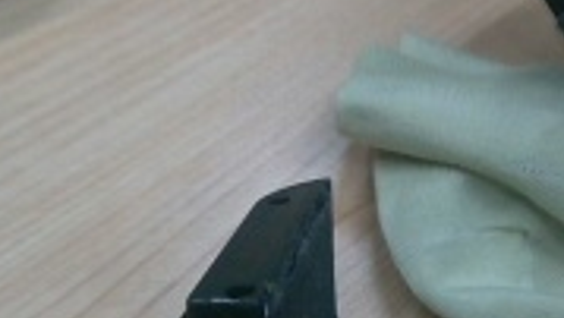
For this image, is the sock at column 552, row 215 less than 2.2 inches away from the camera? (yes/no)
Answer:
no
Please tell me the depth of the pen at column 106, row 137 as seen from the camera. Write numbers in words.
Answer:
not in view
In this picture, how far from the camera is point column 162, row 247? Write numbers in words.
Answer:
six inches
